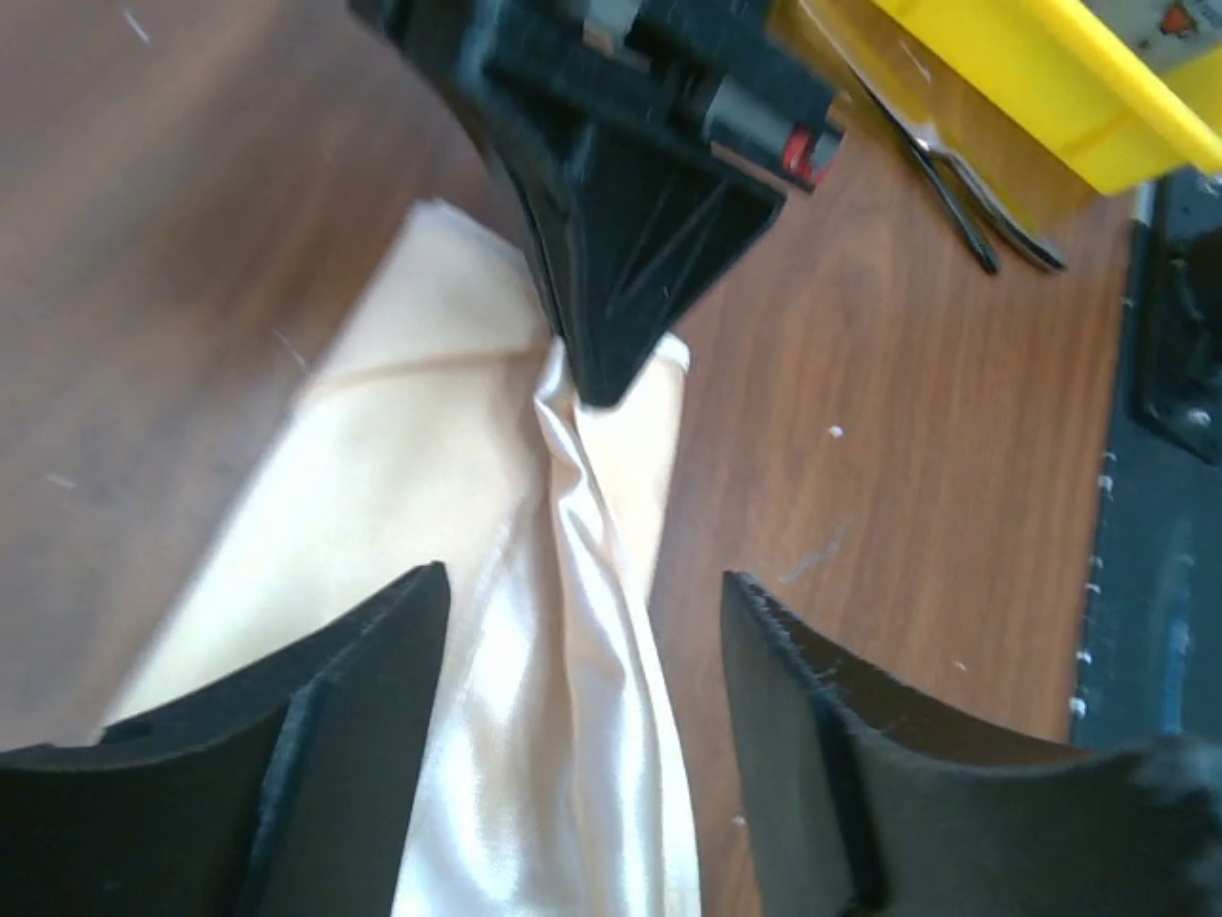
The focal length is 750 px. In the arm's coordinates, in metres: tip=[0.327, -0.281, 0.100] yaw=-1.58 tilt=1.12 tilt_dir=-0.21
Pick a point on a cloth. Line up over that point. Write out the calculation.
Cloth: at (440, 438)
Going straight down, the gripper lands at: (483, 607)
Offset right in the image: about -0.015 m
Offset up in the image: about 0.051 m
Image right, in the arm's axes = (cos(yaw), sin(yaw)) = (cos(-1.58), sin(-1.58)) = (-0.009, -1.000)
Image up, in the arm's axes = (-sin(yaw), cos(yaw)) = (1.000, -0.009)
Move = offset right * image right + offset up * image up = -0.015 * (-0.009, -1.000) + 0.051 * (1.000, -0.009) = (0.051, 0.015) m
Target = tip + move = (0.327, -0.281) + (0.051, 0.015) = (0.378, -0.266) m
Distance to move = sqrt(0.051^2 + 0.015^2) = 0.053 m
Lined up already (within 0.02 m)? 0.053 >= 0.02, so no
